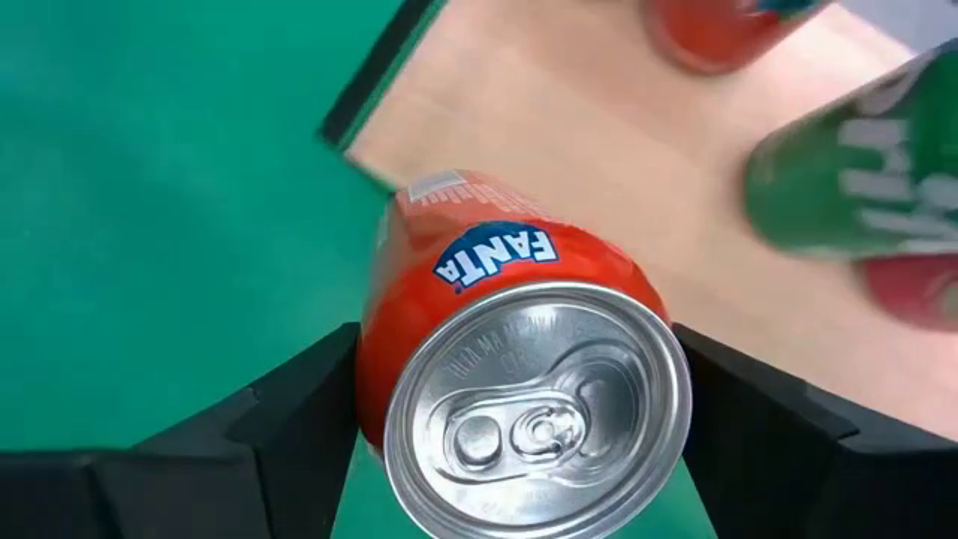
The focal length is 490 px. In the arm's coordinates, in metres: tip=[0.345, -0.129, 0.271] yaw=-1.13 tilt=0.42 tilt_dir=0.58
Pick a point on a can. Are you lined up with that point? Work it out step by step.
Can: at (515, 373)
Where the gripper would land: (523, 348)
Gap right in the image ≈ -0.002 m
Gap up in the image ≈ 0.000 m
Image right, in the arm's axes = (cos(yaw), sin(yaw)) = (cos(-1.13), sin(-1.13)) = (0.427, -0.904)
Image up, in the arm's axes = (-sin(yaw), cos(yaw)) = (0.904, 0.427)
Move = gap right × image right + gap up × image up = -0.002 × (0.427, -0.904) + 0.000 × (0.904, 0.427) = (-0.001, 0.002) m
New position = tip + move = (0.345, -0.129) + (-0.001, 0.002) = (0.344, -0.127) m
Length of the move = √((-0.001)² + 0.002²) = 0.002 m
Lined up (within 0.02 m)? 0.002 < 0.02, so yes
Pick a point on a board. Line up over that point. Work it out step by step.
Board: at (600, 135)
Where the gripper would land: (523, 348)
Gap right in the image ≈ 0.042 m
Gap up in the image ≈ 0.090 m
Image right, in the arm's axes = (cos(yaw), sin(yaw)) = (cos(-1.13), sin(-1.13)) = (0.427, -0.904)
Image up, in the arm's axes = (-sin(yaw), cos(yaw)) = (0.904, 0.427)
Move = gap right × image right + gap up × image up = 0.042 × (0.427, -0.904) + 0.090 × (0.904, 0.427) = (0.099, 0.000) m
New position = tip + move = (0.345, -0.129) + (0.099, 0.000) = (0.444, -0.129) m
Length of the move = √(0.099² + 0.000²) = 0.099 m
Lined up already (within 0.02 m)? 0.099 ≥ 0.02, so no
